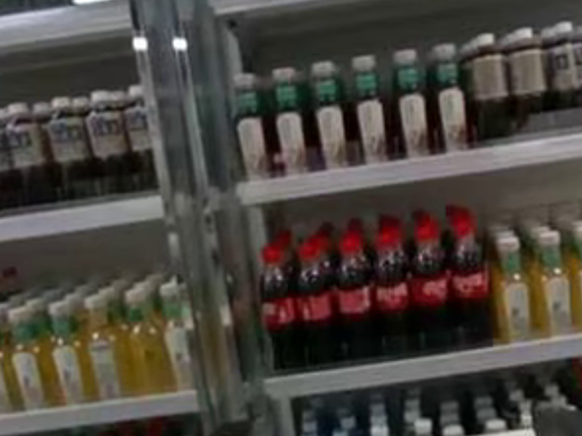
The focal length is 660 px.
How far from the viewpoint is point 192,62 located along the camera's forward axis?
113.1 cm

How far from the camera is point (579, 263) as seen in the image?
1.116 metres

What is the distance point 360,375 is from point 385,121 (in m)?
0.463

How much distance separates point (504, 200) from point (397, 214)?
0.247 metres

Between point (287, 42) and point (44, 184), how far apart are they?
22.54 inches

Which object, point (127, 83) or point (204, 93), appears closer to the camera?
point (204, 93)

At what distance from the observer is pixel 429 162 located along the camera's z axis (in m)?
1.136

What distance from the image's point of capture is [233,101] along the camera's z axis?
122.3cm

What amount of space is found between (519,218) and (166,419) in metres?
0.864

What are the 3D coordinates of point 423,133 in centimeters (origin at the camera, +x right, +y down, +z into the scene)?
(24.2, -15.3, 118.3)

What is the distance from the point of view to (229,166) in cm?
120.9

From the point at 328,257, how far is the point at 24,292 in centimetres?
65.4

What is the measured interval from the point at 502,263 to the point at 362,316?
272mm

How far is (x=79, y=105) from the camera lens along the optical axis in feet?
4.247

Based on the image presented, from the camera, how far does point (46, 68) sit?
152.2 cm

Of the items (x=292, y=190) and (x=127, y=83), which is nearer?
(x=292, y=190)

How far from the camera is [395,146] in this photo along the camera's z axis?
1213 mm

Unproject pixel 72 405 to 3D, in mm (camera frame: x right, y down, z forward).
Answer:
(-400, 349, 1252)

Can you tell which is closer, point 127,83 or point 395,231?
point 395,231

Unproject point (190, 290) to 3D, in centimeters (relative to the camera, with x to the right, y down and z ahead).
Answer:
(-16.0, 12.2, 110.2)

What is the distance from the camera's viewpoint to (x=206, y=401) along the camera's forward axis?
3.684ft
